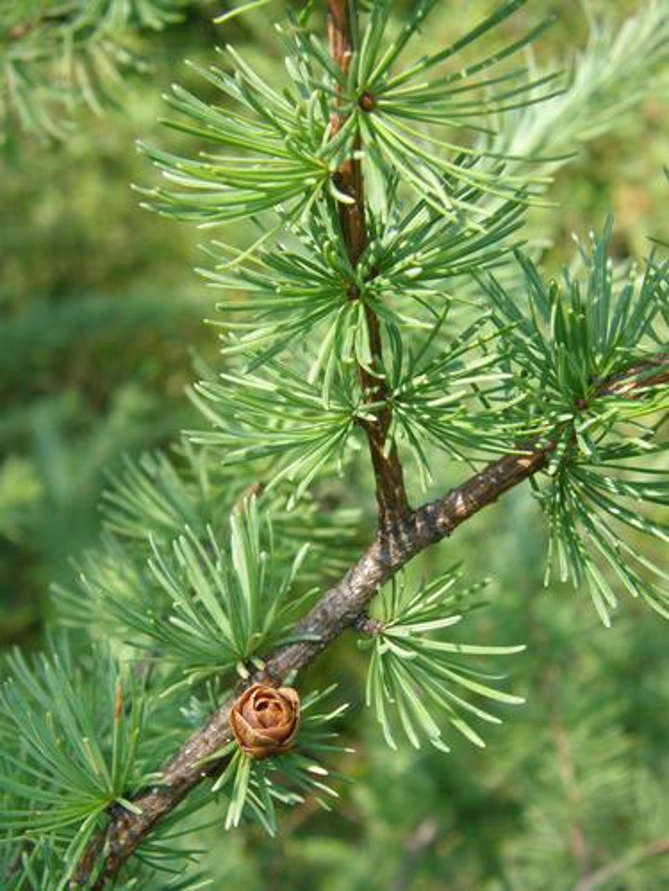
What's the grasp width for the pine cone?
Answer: About 0.012 metres, judging by the image.
